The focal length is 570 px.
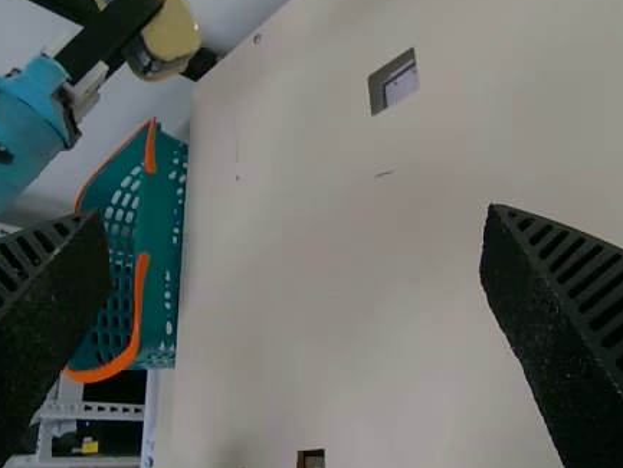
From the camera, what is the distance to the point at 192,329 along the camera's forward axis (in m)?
0.74

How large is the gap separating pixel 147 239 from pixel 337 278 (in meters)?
0.33

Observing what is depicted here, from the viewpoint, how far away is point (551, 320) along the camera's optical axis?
8.7 centimetres

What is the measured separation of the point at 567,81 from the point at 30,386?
0.43 m

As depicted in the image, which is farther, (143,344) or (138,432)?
(138,432)

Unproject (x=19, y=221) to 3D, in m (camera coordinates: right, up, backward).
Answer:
(-0.756, 0.033, -1.478)

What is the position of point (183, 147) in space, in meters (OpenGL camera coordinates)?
(-0.200, 0.135, -0.892)

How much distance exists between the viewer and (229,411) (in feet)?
2.10

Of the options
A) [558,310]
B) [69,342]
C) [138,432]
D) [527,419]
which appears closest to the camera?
[558,310]

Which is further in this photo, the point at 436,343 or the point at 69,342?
the point at 436,343

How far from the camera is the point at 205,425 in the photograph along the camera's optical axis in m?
0.67

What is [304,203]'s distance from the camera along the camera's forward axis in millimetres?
627

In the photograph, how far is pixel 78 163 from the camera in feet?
4.06

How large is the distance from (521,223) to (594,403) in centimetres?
3.8

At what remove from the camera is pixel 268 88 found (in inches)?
29.07

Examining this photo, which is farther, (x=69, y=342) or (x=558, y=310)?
(x=69, y=342)

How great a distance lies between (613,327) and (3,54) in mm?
1038

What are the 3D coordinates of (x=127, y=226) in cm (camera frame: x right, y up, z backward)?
(-32.0, 1.2, -99.3)

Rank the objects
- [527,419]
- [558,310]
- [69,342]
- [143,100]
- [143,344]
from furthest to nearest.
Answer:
1. [143,100]
2. [143,344]
3. [527,419]
4. [69,342]
5. [558,310]

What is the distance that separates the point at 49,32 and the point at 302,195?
21.03 inches

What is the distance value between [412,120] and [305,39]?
23.8 centimetres

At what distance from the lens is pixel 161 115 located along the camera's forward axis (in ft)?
3.56

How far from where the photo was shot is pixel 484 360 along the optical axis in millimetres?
419
